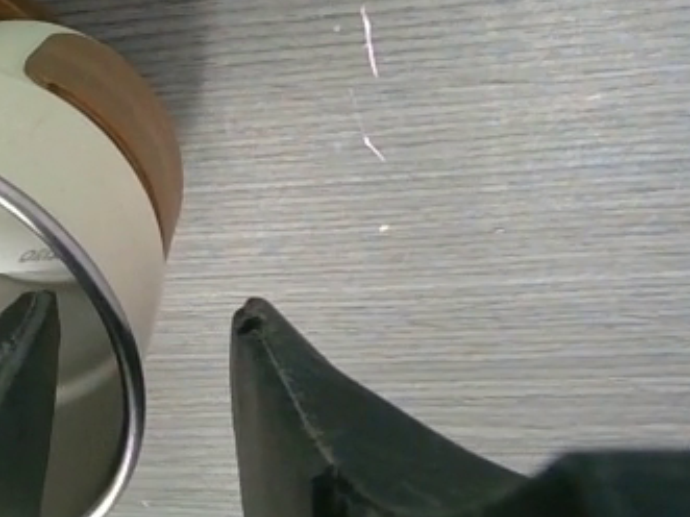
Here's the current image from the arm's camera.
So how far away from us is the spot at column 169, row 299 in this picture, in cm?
24.3 centimeters

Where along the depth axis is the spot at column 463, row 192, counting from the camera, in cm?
23.1 centimeters

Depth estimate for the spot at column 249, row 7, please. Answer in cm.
20.6 centimeters

